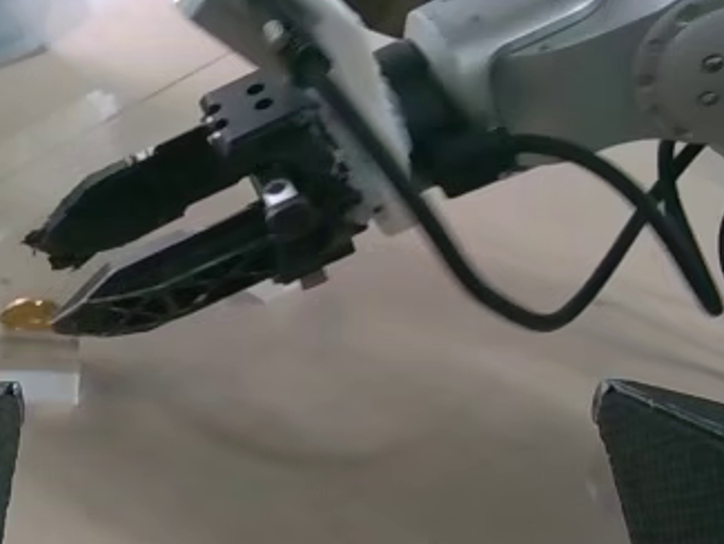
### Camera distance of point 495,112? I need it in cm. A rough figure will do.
28 centimeters.

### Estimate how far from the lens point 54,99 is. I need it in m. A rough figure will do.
0.50 meters.

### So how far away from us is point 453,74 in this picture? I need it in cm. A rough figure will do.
27 centimeters.

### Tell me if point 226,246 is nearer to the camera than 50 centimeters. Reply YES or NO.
YES.

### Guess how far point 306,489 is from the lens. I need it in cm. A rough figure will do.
28 centimeters.

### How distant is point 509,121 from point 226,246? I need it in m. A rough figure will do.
0.09 meters.

